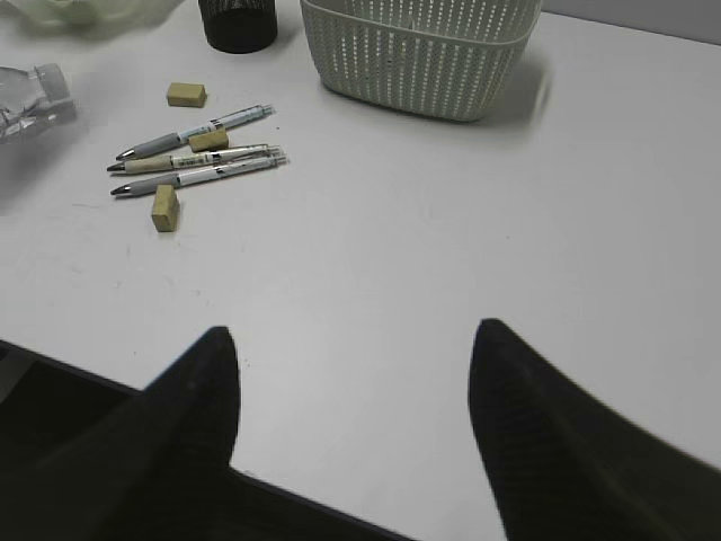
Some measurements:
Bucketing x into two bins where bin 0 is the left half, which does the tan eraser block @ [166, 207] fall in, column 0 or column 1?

Column 0.

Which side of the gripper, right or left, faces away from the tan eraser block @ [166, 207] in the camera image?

Right.

